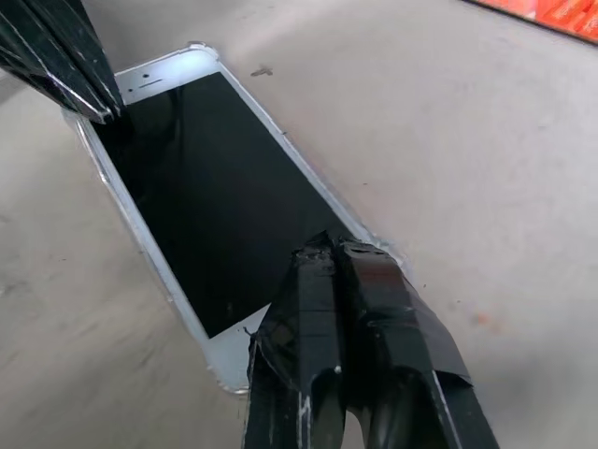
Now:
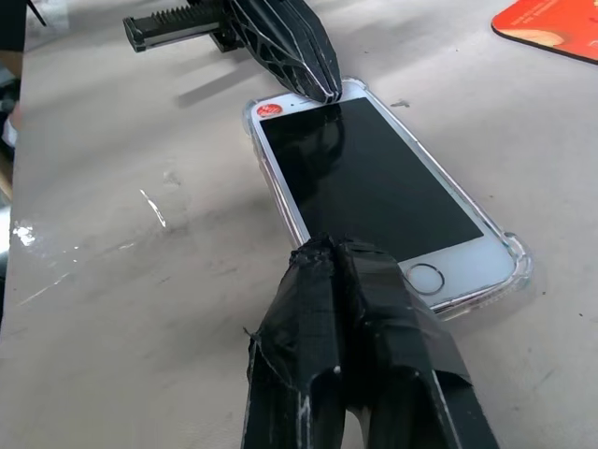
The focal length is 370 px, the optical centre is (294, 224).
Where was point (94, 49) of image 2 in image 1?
out of view
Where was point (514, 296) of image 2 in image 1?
hidden
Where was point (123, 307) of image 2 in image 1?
out of view
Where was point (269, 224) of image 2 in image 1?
[126, 260]
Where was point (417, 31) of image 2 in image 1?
out of view
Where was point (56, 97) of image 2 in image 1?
out of view
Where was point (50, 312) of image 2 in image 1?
out of view
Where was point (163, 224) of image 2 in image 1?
out of view
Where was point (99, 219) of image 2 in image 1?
out of view
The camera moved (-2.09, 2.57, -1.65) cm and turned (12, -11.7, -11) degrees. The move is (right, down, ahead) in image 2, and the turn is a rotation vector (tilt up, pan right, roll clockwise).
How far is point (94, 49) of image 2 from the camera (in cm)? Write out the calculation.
Match in image 1: out of view, so can't triangulate
Depth ≈ 23.2 cm
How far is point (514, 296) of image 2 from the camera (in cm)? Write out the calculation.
Match in image 1: hidden, so can't triangulate
Depth ≈ 9.9 cm
